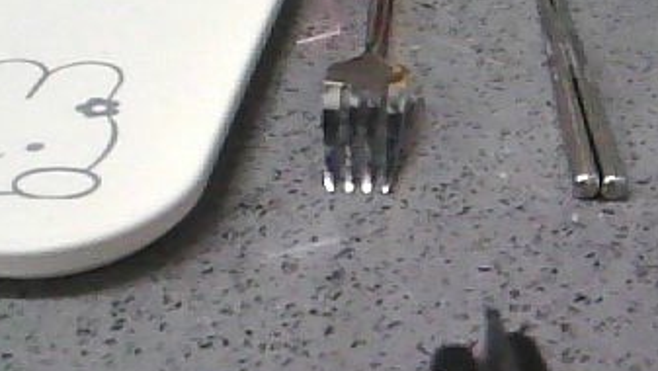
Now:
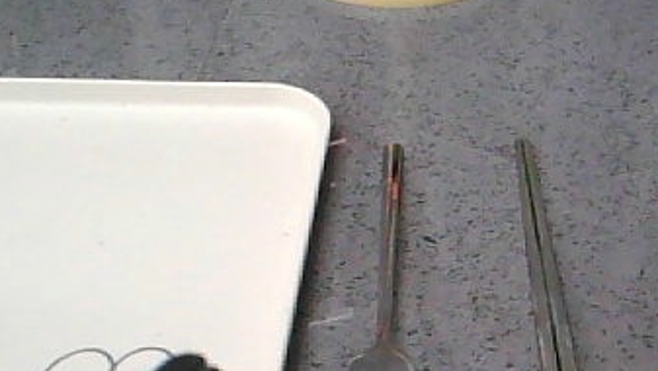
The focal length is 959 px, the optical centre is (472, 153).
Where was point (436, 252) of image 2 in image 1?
[434, 15]
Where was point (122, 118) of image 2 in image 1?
out of view
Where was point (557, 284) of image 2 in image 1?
[575, 38]
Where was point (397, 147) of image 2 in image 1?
out of view
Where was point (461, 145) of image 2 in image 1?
out of view
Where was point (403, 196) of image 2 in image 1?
out of view
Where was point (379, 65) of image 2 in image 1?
out of view
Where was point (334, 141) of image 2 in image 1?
out of view
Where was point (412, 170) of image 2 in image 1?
out of view
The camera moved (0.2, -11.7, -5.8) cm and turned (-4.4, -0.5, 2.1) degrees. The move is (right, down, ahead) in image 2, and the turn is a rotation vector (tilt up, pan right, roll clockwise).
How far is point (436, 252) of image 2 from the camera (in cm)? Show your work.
Match in image 1: (434, 15)
Lens distortion: small
Without the rotation = (434, 15) rotated by (4.4, 0.5, -2.1) degrees = (435, -60)
Shift in y = -60 - 252 = -312 px
Pixels from centre = -60 - 153 = -213 px
Depth = (focal length * move down - pixels from centre * move ahead) / shift = (959 * (-11.7) - (-213) * (-5.8)) / (-312) = (-11220.3 - 1235.4) / (-312) = -12455.7 / (-312) = 39.9 cm
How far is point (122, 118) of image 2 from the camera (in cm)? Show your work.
Match in image 1: out of view, so can't triangulate
Depth: about 46.4 cm
